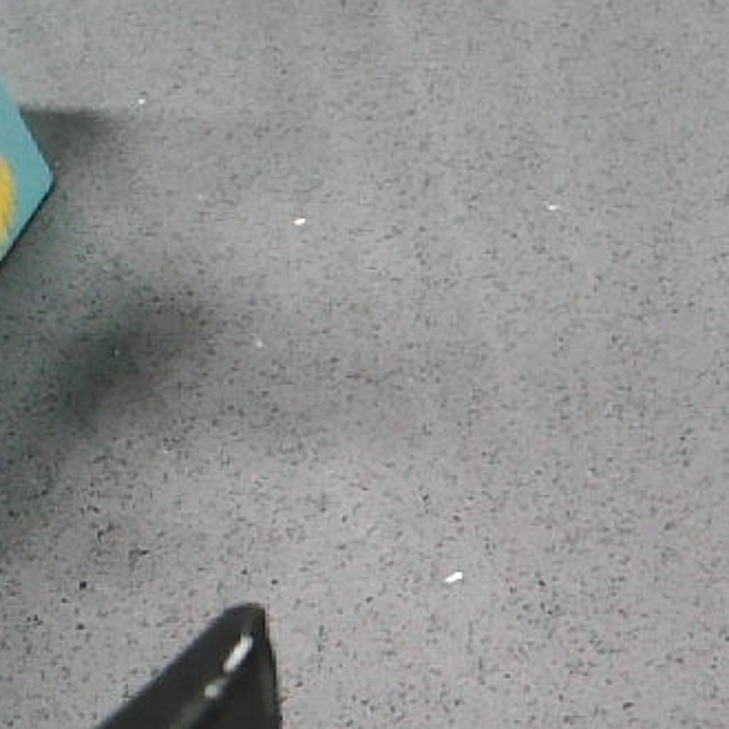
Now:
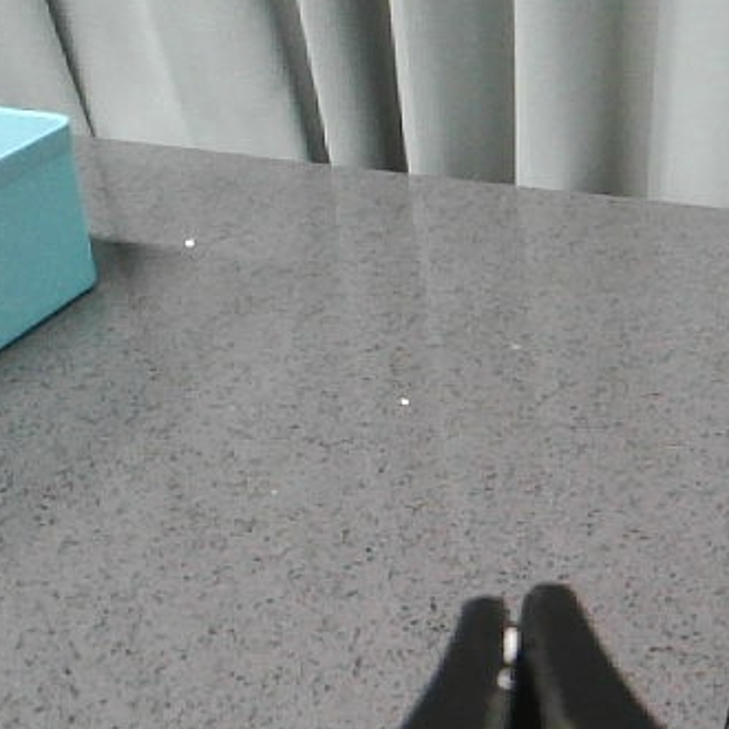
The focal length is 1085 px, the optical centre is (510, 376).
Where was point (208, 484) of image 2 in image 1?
[262, 454]
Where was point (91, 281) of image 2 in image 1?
[48, 182]
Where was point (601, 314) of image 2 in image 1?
[640, 143]
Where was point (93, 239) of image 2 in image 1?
[31, 115]
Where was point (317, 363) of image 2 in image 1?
[335, 264]
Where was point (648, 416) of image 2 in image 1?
[720, 287]
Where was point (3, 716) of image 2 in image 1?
out of view
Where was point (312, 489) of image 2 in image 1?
[375, 444]
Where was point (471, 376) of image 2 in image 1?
[512, 258]
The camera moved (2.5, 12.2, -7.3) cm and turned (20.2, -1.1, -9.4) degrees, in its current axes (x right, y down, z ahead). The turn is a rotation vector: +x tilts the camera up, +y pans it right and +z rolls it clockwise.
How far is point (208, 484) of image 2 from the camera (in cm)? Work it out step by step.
Same point in image 1: (262, 454)
Lens distortion: small
With the camera's turn undone = (262, 454) rotated by (-20.2, 1.1, 9.4) degrees = (220, 817)
Shift in y = 817 − 484 = 333 px
Pixels from centre = 817 − 376 = 441 px
Depth = (focal length × move down − pixels from centre × move ahead) / shift = (1085 × 12.2 − 441 × (-7.3)) / 333 = (13237 − (-3219.3)) / 333 = 16456.3 / 333 = 49.4 cm
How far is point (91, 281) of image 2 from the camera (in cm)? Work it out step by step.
Same point in image 1: (48, 182)
Lens distortion: small
With the camera's turn undone = (48, 182) rotated by (-20.2, 1.1, 9.4) degrees = (84, 496)
Shift in y = 496 − 281 = 215 px
Pixels from centre = 496 − 376 = 120 px
Depth = (focal length × move down − pixels from centre × move ahead) / shift = (1085 × 12.2 − 120 × (-7.3)) / 215 = (13237 − (-876)) / 215 = 14113 / 215 = 65.6 cm
